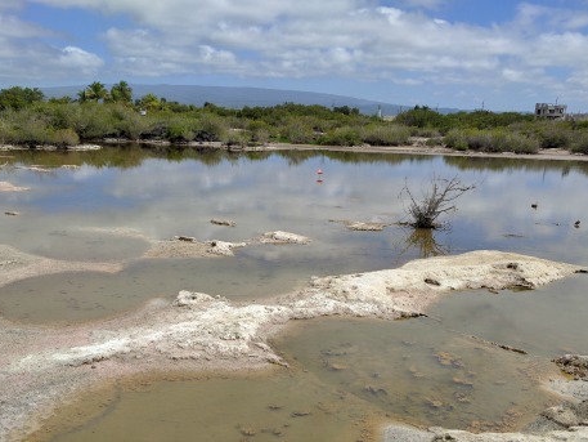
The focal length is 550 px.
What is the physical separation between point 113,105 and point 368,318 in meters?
58.0

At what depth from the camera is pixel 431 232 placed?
20.1 meters

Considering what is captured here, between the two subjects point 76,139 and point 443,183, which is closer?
point 443,183

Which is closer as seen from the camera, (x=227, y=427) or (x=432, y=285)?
(x=227, y=427)

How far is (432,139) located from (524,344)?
177 ft

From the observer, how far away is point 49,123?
51842 millimetres

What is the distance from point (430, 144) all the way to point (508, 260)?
47.5m

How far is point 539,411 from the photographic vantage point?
26.0 ft

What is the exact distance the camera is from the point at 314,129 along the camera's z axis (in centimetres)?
7089

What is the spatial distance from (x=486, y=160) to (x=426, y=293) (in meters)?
40.5

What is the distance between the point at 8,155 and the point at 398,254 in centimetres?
3411

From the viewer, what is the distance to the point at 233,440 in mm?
6808

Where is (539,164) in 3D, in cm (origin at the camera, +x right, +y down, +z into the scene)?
(2053, -474, 4769)

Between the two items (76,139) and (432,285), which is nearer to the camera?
(432,285)

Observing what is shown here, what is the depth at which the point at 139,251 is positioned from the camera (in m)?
15.0

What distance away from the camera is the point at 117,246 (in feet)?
50.7

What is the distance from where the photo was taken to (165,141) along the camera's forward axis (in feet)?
190

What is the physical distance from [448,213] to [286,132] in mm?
42710

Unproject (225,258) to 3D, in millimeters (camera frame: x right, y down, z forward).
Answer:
(-1826, 998, 14748)

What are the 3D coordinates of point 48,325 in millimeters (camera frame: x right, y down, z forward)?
(-4377, 1858, 9648)

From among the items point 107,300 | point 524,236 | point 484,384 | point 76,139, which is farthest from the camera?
point 76,139

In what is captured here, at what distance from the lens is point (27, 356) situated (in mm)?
8181

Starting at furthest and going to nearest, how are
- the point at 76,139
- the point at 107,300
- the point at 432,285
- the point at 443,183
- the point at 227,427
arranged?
the point at 76,139, the point at 443,183, the point at 432,285, the point at 107,300, the point at 227,427
